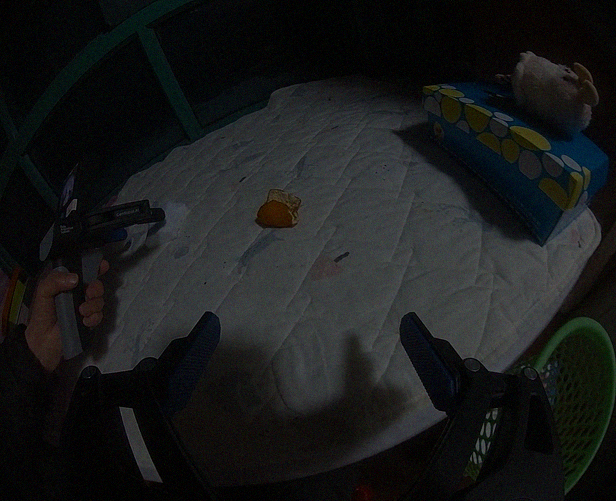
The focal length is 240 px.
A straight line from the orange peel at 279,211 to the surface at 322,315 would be 4.6 inches long.
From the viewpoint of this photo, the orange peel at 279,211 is 9.5 inches away.
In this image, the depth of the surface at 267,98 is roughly 23.8 inches.
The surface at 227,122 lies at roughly 23.2 inches from the camera.
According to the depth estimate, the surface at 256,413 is 5.6 inches from the camera.
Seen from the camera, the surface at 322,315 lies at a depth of 7.1 inches.
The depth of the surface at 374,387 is 5.3 inches.
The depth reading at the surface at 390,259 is 7.7 inches.
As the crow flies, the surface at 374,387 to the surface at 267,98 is 29.1 inches.
